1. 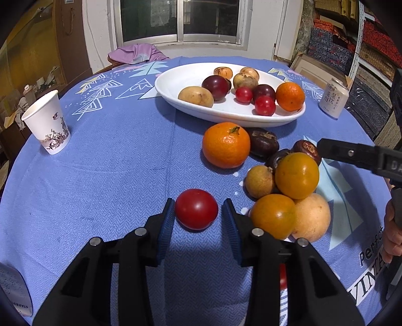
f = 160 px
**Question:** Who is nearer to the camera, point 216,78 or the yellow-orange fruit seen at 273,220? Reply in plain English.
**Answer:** The closer one is the yellow-orange fruit seen at 273,220.

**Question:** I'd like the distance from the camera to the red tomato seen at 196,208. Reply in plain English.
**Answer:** It's about 3.9 inches away.

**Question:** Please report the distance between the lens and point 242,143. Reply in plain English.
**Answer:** Its depth is about 5.1 inches.

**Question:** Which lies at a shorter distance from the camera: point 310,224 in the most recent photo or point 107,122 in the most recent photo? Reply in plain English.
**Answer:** Should be point 310,224 in the most recent photo.

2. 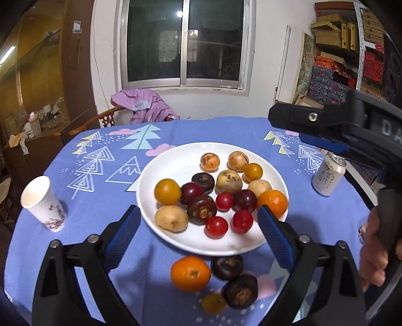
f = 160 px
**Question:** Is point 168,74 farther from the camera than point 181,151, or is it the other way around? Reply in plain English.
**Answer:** Point 168,74, I'd say.

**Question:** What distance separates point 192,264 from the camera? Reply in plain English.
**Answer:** I'd say 5.6 inches.

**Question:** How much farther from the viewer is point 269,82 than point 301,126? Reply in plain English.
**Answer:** 43.2 inches, approximately.

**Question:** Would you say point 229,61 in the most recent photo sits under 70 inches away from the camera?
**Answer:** yep

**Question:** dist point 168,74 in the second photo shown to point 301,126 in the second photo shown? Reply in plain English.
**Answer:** About 55.4 inches apart.

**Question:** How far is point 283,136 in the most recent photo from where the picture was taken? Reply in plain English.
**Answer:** I'd say 18.2 inches.

